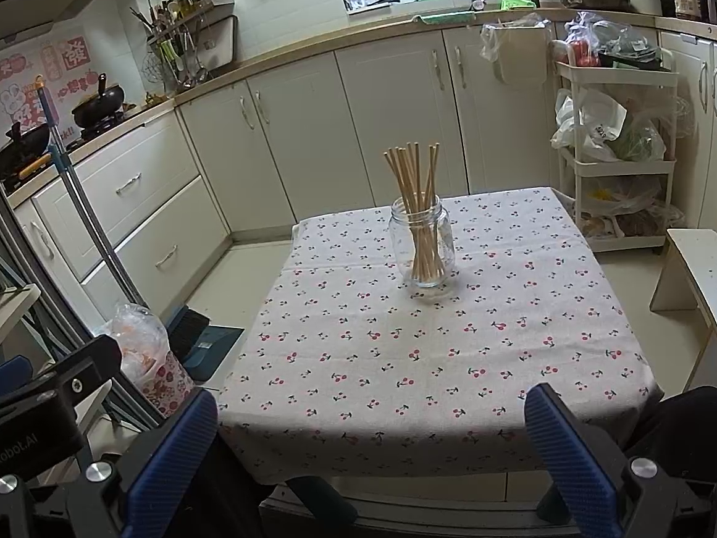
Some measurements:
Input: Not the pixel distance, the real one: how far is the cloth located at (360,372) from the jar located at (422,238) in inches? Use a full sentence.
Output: The segment joining the cloth located at (360,372) and the jar located at (422,238) has a length of 7.4 in.
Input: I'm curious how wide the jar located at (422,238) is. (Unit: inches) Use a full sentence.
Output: Measured across, the jar located at (422,238) comes to 3.3 in.
